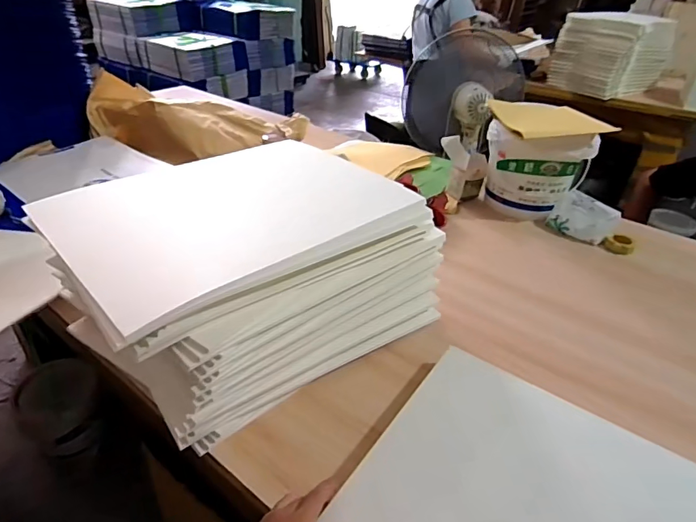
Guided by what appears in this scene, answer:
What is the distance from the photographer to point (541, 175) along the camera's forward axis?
46.87 inches

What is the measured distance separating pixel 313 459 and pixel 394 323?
0.285 meters

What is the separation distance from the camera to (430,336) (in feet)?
2.908

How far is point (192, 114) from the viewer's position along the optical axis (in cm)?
137.9

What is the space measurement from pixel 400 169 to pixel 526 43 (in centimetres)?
170.6

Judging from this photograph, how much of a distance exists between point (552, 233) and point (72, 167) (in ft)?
4.322

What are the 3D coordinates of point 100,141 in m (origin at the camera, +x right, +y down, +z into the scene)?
(-0.749, -0.360, 1.352)

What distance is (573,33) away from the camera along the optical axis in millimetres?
2251

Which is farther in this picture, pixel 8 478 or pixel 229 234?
pixel 8 478

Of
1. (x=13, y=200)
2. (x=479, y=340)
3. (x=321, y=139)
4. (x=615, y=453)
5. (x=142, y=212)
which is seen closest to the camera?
(x=615, y=453)

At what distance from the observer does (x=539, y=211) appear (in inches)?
48.65

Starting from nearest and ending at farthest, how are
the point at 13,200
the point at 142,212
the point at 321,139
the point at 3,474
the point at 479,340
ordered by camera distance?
the point at 142,212
the point at 479,340
the point at 13,200
the point at 3,474
the point at 321,139

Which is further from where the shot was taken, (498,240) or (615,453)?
(498,240)

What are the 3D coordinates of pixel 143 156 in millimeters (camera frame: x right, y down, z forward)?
(-594, -301, 1302)

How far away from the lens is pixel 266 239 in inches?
32.67

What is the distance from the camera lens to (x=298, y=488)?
0.604 meters

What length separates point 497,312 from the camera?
3.328 ft

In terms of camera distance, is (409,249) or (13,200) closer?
(409,249)

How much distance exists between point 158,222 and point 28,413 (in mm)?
954

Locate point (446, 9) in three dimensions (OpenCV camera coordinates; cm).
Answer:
(46.5, -119.4, 218.6)

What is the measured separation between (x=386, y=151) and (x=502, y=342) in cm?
83.2

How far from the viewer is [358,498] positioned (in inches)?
28.74

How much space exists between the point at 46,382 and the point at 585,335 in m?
1.441
